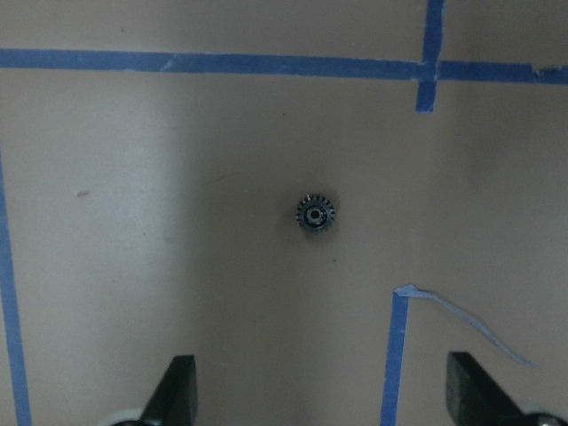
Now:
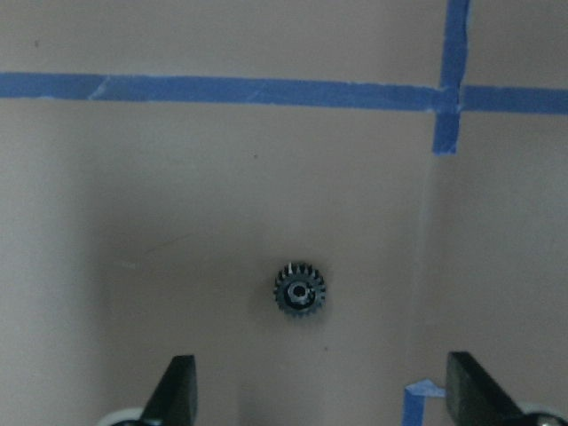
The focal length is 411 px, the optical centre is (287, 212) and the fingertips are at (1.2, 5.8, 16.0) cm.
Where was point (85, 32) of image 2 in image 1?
[158, 20]
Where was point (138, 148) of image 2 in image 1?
[197, 108]
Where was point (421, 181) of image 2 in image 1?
[406, 133]
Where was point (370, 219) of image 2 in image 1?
[368, 161]
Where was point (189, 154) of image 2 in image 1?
[234, 113]
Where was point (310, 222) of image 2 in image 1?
[323, 163]
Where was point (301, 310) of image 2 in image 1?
[316, 228]
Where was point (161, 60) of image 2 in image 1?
[214, 42]
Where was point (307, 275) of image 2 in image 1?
[321, 201]
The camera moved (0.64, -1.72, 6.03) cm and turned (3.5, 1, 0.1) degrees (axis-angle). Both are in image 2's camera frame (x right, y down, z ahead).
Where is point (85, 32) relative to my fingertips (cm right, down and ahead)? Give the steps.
In image 1: (158, 20)
Lens distortion: small
Corrected for the turn = (158, 20) rotated by (-3.5, -1, -0.1) degrees = (153, 49)
Disparity in x = 153 − 85 = 68 px
Pixels from centre = 153 − 287 = -134 px
Depth = (focal length × move right − pixels from centre × move ahead) / disparity = (411 × 0.64 − (-134) × 6.03) / 68 = (263.04 − (-808.02)) / 68 = 1071.06 / 68 = 15.8 cm
Right of the camera = (x − centre x) × depth / focal length = (85 − 287) × 15.8 / 411 = -7.8 cm
Down from the camera = (y − centre y) × depth / focal length = (32 − 212) × 15.8 / 411 = -6.9 cm
Offset = (right, down, depth) − fingertips = (-7.8, -6.9, 15.8) − (1.2, 5.8, 16.0) = (-9.0, -12.7, -0.2) cm
Between the fingers? no
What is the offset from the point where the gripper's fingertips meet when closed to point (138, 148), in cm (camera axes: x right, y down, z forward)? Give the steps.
In image 1: (197, 108)
Lens distortion: small
Corrected for the turn = (197, 108) rotated by (-3.5, -1, -0.1) degrees = (191, 134)
Disparity in x = 191 − 138 = 53 px
Pixels from centre = 191 − 287 = -96 px
Depth = (focal length × move right − pixels from centre × move ahead) / disparity = (411 × 0.64 − (-96) × 6.03) / 53 = (263.04 − (-578.88)) / 53 = 841.92 / 53 = 15.9 cm
Right of the camera = (x − centre x) × depth / focal length = (138 − 287) × 15.9 / 411 = -5.8 cm
Down from the camera = (y − centre y) × depth / focal length = (148 − 212) × 15.9 / 411 = -2.5 cm
Offset = (right, down, depth) − fingertips = (-5.8, -2.5, 15.9) − (1.2, 5.8, 16.0) = (-7.0, -8.3, -0.1) cm
Between the fingers? no
